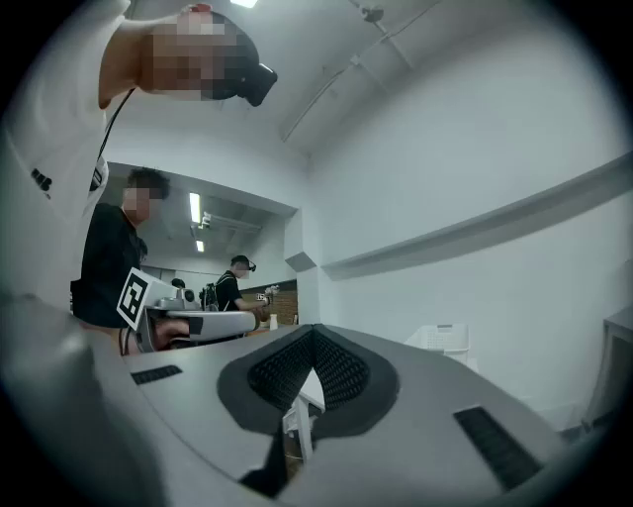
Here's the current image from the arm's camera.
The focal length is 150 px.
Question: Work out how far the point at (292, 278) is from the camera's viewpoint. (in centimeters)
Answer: 196.8 cm

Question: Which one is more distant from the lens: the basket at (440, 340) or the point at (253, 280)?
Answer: The point at (253, 280)

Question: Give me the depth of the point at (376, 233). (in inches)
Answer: 39.6 in

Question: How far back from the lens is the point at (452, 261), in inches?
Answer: 27.8 in

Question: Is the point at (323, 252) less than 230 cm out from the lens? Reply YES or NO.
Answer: YES

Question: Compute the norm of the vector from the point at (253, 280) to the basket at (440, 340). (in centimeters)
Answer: 350.3 cm

